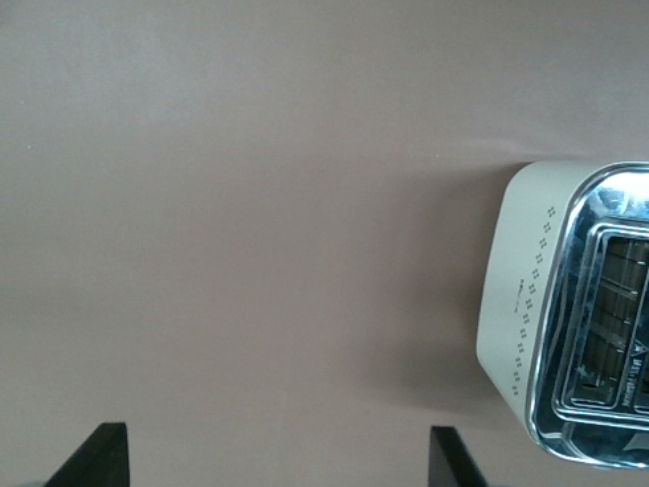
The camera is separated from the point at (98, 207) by 56.7 cm.
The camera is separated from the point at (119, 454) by 14.4 cm.
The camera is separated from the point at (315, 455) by 61.1 cm.
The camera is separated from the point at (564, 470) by 61.0 cm.
